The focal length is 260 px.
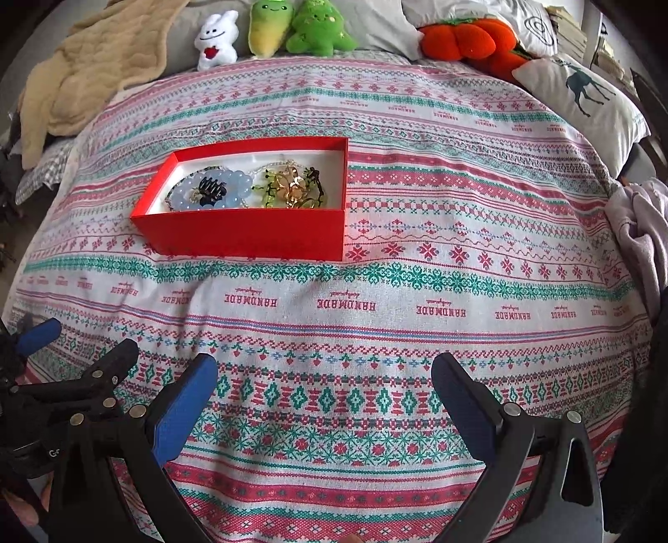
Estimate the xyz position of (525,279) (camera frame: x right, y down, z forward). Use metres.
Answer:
(0.188, -0.003, 0.190)

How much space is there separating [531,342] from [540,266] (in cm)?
8.8

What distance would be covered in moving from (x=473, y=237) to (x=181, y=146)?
14.10 inches

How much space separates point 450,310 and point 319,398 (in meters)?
0.114

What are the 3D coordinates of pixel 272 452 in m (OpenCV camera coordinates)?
(-0.032, 0.100, 0.125)

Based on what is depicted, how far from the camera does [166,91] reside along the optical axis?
1.116 ft

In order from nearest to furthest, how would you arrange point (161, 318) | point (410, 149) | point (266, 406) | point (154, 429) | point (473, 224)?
point (154, 429)
point (266, 406)
point (161, 318)
point (473, 224)
point (410, 149)

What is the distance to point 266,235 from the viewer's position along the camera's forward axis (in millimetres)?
181

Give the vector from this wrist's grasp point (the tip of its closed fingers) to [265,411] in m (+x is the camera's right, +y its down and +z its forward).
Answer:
(-0.041, 0.047, 0.018)

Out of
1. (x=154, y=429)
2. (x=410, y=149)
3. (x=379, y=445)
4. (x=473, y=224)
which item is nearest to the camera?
(x=154, y=429)

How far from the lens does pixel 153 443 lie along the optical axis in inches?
2.00

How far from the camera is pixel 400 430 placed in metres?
0.135

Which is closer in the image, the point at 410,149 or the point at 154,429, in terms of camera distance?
the point at 154,429

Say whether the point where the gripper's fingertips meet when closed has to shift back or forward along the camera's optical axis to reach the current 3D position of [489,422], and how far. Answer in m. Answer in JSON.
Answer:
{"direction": "back", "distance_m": 0.072}

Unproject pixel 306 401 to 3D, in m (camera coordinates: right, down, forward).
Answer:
(-0.013, 0.075, 0.151)

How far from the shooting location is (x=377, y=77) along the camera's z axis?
323 mm

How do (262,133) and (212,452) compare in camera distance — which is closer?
(212,452)

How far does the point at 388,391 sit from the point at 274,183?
174mm

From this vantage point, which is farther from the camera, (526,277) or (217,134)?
(217,134)

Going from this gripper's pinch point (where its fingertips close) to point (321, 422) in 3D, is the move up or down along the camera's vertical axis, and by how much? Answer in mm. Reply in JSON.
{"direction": "down", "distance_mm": 48}

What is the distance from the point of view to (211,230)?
7.03 inches

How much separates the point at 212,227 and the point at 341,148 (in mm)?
128

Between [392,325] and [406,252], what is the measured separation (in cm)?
5.8

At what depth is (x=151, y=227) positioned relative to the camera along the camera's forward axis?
17.6 cm

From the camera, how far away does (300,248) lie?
0.192 metres

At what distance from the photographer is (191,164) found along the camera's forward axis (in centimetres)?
21.5

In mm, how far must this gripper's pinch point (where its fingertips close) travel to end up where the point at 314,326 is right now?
51
